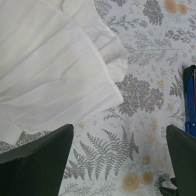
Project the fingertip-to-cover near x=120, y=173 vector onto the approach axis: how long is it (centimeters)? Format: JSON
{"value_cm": 3.0}
